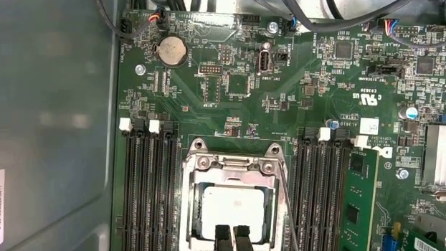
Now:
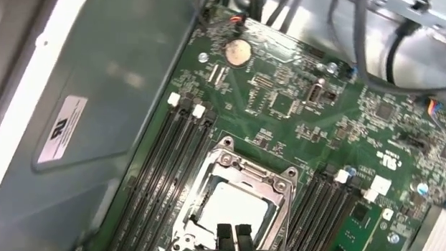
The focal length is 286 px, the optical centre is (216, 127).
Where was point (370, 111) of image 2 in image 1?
[329, 56]
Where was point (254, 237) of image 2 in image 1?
[261, 228]
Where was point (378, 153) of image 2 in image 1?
[353, 95]
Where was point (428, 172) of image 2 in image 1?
[411, 94]
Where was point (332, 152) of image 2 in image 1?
[307, 112]
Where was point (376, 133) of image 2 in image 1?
[343, 75]
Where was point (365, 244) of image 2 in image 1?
[373, 193]
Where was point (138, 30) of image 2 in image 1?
[36, 73]
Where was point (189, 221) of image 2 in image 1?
[192, 239]
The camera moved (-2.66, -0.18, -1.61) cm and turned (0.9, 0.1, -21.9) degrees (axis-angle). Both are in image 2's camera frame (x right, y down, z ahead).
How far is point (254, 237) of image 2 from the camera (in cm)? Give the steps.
In image 1: (261, 228)
Lens distortion: small
Corrected for the turn = (261, 228) rotated by (-0.9, -0.1, 21.9) degrees = (219, 242)
Shift in x = 219 - 254 = -35 px
Pixels from centre = 219 - 216 = 3 px
Depth = (focal length · move right - pixels from centre · move ahead) / shift = (286 · (-2.66) - 3 · (-1.61)) / (-35) = (-760.76 - (-4.83)) / (-35) = -755.93 / (-35) = 21.6 cm
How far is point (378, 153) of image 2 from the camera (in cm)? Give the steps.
In image 1: (353, 95)
Lens distortion: small
Corrected for the turn = (353, 95) rotated by (-0.9, -0.1, 21.9) degrees = (354, 153)
Shift in x = 354 - 378 = -24 px
Pixels from centre = 354 - 216 = 138 px
Depth = (focal length · move right - pixels from centre · move ahead) / shift = (286 · (-2.66) - 138 · (-1.61)) / (-24) = (-760.76 - (-222.18)) / (-24) = -538.58 / (-24) = 22.4 cm
